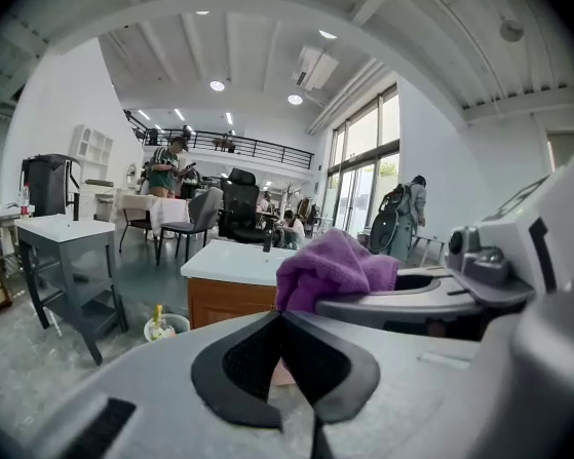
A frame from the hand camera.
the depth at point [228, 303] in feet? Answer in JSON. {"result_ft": 1.6}
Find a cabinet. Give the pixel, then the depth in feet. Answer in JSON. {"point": [222, 299], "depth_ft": 1.5}
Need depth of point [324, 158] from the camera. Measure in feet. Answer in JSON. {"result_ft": 17.9}
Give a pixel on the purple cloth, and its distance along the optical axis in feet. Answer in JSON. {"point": [334, 268], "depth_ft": 0.3}
